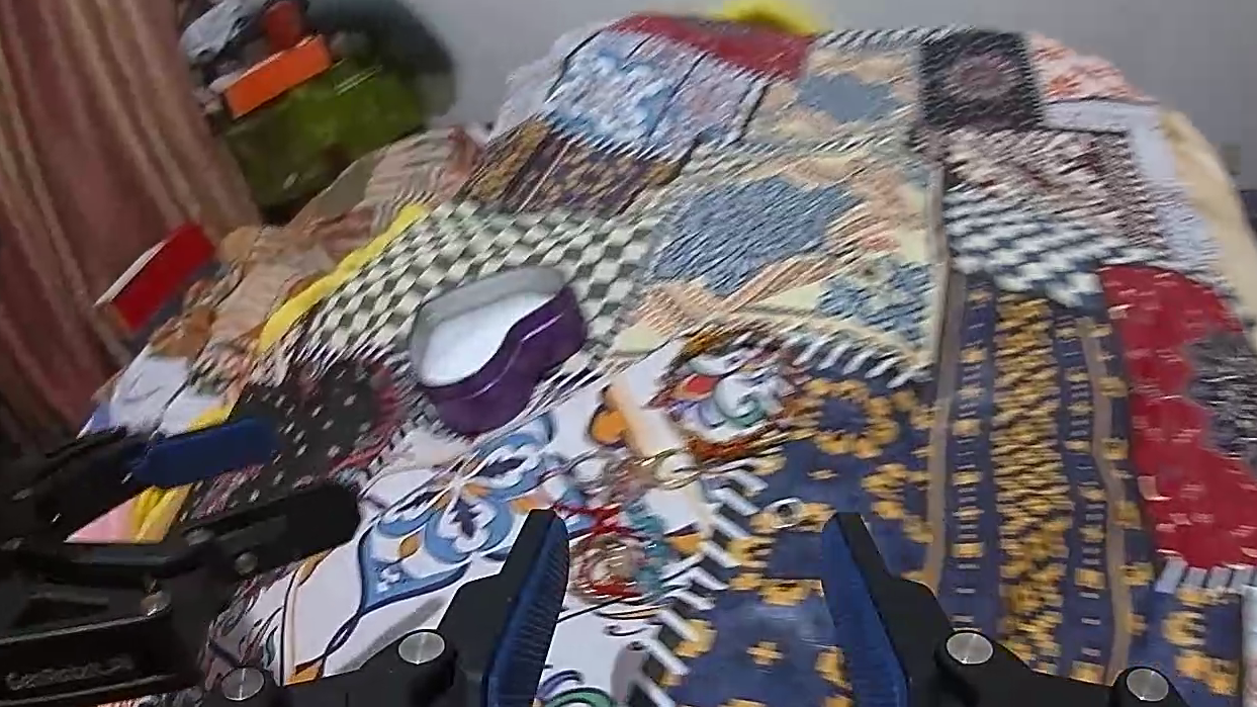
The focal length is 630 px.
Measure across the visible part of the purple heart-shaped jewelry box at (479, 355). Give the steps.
Real size: about 9.3 cm
Edges: (417, 378), (583, 319)
Apparent size = sqrt((583 - 417)^2 + (378 - 319)^2) = 176 px
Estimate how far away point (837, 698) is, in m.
0.132
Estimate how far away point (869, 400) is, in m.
0.235
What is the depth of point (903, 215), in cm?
32.7
